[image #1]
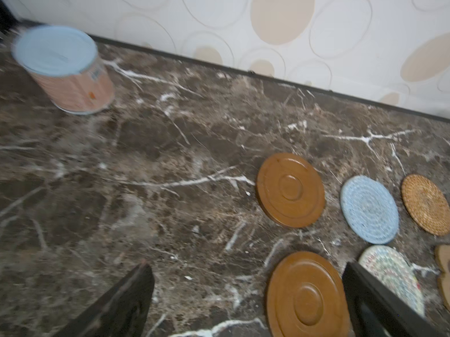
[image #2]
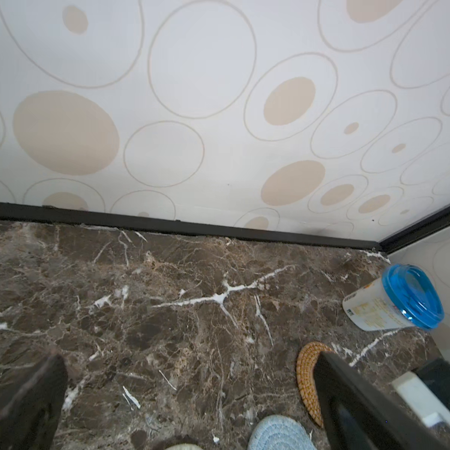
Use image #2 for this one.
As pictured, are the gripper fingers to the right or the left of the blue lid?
Left

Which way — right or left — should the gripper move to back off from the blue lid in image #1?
Right

